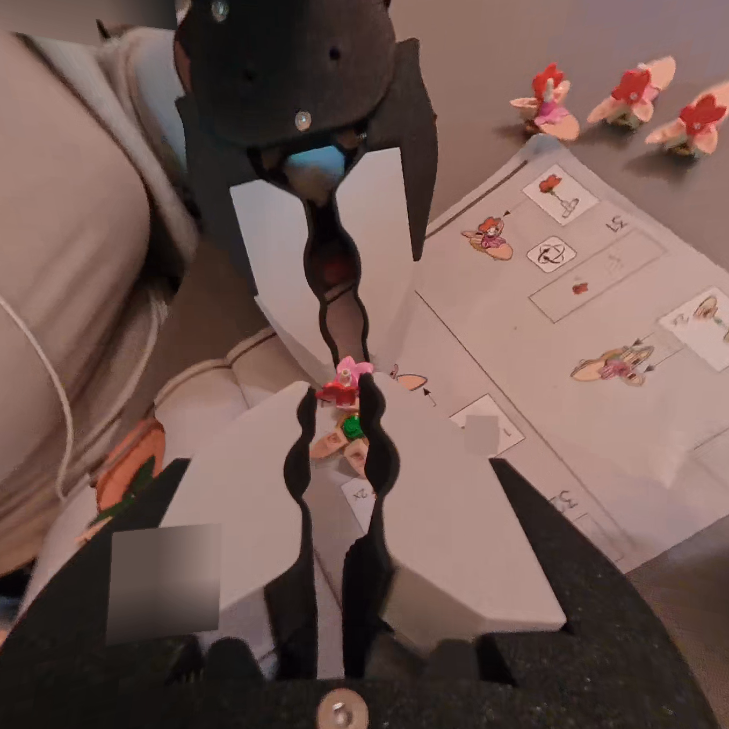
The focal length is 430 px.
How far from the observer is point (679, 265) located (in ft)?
0.626

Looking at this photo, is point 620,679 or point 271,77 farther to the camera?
point 271,77

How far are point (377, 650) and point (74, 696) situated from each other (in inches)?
4.69

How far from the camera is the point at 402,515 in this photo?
77mm

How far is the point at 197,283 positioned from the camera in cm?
27.2

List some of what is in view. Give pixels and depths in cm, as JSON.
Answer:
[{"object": "booklet", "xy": [611, 406], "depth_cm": 16.9}, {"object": "red flower", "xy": [334, 394], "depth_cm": 13.3}]

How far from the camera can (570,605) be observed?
6.3cm

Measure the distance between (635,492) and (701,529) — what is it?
0.021m

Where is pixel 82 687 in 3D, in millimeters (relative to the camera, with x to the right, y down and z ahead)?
(-36, 41, 49)

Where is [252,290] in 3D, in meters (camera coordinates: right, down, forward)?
(-0.046, -0.028, 0.178)

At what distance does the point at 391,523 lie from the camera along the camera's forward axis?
0.076 metres

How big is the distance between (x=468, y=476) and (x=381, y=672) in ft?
0.322

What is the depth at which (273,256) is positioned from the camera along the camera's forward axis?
6.90 inches

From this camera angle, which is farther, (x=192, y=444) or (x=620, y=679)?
(x=192, y=444)

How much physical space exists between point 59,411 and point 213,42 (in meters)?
0.188

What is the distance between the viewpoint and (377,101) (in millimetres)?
165

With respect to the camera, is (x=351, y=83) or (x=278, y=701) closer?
(x=278, y=701)

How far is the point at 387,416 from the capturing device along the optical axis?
107mm
